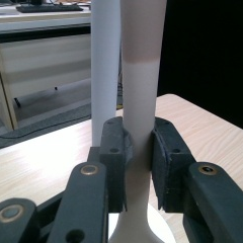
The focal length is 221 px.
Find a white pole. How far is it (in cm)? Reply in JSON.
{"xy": [105, 66], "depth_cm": 14.1}
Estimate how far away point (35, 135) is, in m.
1.500
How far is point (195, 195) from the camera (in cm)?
6.6
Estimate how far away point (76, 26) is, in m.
1.107
